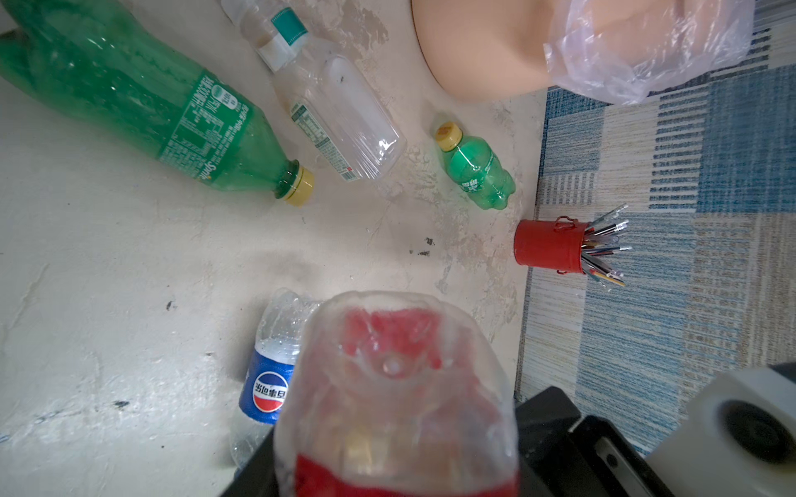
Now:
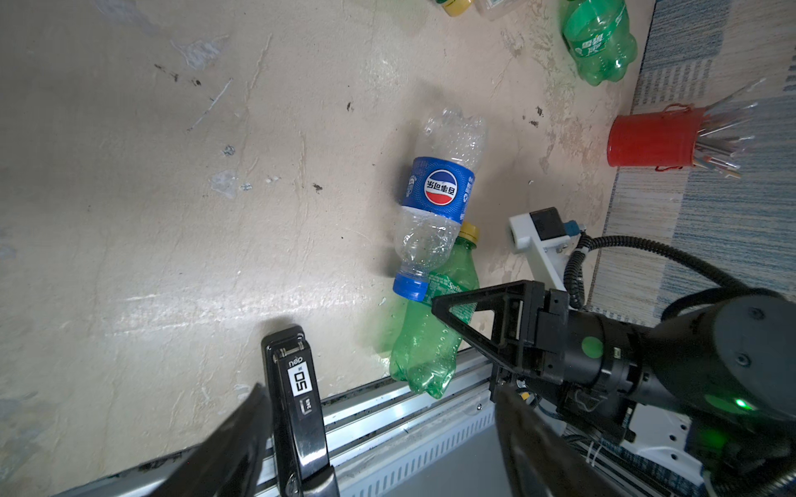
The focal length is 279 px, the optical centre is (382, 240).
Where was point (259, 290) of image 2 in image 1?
out of view
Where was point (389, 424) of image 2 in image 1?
out of view
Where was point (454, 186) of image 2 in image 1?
[284, 389]
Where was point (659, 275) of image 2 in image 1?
[574, 368]
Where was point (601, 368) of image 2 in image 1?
moved
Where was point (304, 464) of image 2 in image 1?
out of view
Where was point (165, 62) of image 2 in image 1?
out of view
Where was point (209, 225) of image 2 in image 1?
out of view
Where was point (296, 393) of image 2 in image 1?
out of view
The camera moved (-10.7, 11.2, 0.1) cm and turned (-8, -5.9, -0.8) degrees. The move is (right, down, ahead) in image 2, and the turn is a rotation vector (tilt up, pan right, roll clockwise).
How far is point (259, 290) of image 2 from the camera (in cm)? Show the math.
In image 1: out of view, so can't triangulate
Estimated depth ≈ 20.6 cm
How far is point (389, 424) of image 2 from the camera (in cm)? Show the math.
In image 1: out of view, so can't triangulate
Estimated depth ≈ 31.8 cm
